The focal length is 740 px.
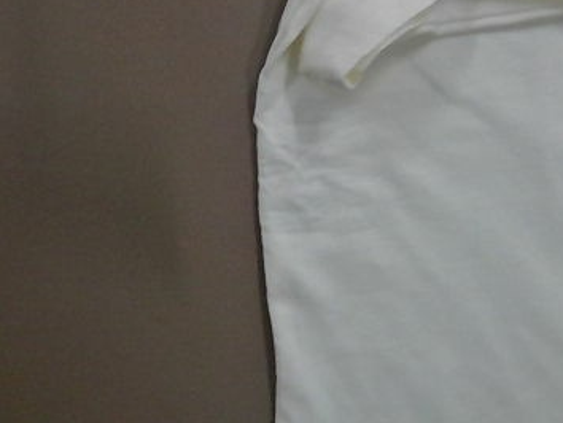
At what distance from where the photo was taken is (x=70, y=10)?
0.958 feet

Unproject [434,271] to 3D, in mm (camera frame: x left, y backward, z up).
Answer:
(-61, -298, -24)

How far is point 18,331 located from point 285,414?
4.18 inches

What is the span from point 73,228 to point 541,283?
0.186m

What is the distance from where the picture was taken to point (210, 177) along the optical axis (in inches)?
11.55

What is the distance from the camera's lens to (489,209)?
300mm

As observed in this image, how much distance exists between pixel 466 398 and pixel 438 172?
90 mm

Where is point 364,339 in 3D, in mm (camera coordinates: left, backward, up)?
(-33, -294, -50)

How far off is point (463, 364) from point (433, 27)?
13.8 centimetres

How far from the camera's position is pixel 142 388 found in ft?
0.937

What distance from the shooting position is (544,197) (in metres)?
0.301

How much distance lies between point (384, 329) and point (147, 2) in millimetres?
162

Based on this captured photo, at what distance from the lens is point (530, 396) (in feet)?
0.974

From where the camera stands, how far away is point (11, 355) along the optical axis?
0.282m

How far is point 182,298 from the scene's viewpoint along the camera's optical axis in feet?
0.949

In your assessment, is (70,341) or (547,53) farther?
(547,53)

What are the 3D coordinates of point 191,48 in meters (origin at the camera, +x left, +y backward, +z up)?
(0.036, -0.296, 0.066)

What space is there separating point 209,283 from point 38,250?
0.218 ft

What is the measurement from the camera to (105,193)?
0.289 meters
